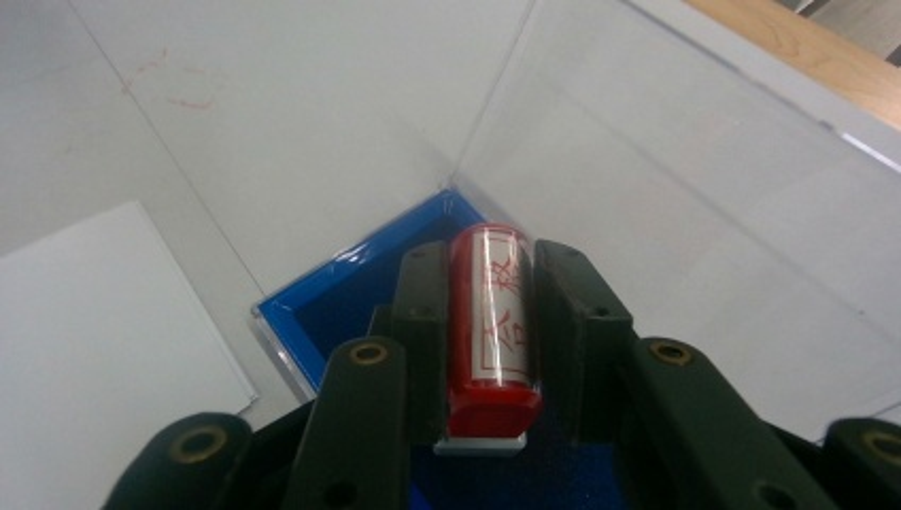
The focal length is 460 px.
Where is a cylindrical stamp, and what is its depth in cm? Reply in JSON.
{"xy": [491, 394], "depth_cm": 8.4}
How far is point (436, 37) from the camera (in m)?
0.25
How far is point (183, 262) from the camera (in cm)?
17.4
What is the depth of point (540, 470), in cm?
13.1
